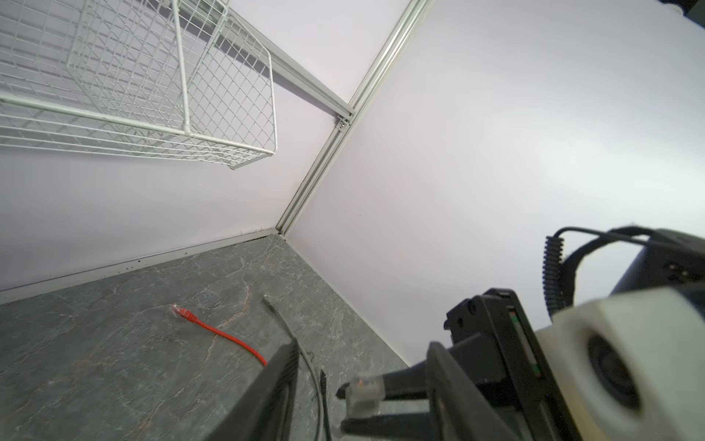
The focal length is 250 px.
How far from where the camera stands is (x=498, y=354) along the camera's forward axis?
0.123 meters

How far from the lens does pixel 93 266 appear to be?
0.379m

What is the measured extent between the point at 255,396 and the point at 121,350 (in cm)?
39.3

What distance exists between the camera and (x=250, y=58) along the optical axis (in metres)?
0.373

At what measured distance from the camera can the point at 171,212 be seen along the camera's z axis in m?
0.445

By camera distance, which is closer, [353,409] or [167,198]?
[353,409]

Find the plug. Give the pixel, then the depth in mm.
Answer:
(364, 393), 111 mm

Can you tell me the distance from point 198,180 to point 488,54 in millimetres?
702

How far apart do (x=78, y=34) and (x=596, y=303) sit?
0.408m

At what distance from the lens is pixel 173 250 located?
50.2 centimetres

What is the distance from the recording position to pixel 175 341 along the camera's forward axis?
36.4 centimetres

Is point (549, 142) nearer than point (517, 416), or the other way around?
point (517, 416)

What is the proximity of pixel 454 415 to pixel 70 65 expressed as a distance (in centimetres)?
39.5

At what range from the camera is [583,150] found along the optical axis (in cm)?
56.9

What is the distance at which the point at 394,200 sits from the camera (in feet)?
2.330

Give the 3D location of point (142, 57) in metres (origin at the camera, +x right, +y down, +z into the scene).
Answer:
(-0.238, -0.165, 0.274)

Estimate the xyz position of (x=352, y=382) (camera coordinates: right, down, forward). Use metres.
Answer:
(-0.002, 0.071, 0.114)
